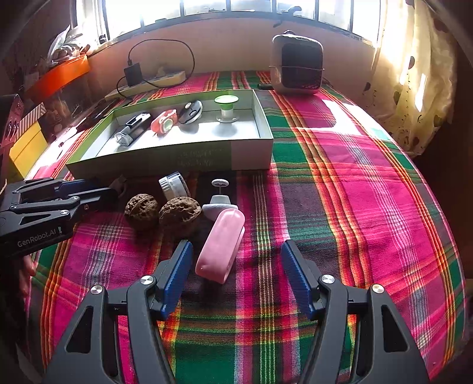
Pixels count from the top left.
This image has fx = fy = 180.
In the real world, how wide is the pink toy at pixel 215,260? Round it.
Roughly 2 cm.

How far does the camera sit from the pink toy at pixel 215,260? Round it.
Depth: 10 cm.

